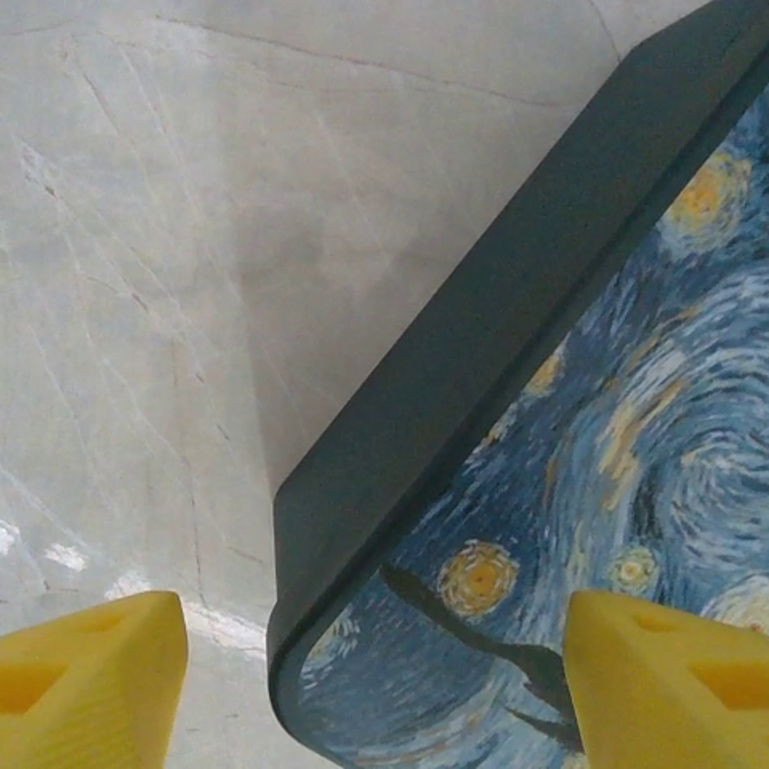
Q: What planar nudge makes the fingers point straight at the blue swirl-printed box at (668, 402) in inches? Just the number. Use signs: + is right and up.
A: [+1.8, +1.0]
Q: What advance is still needed to bring the fingertips level with the blue swirl-printed box at (668, 402) in inches? Just the number.
A: 0.8
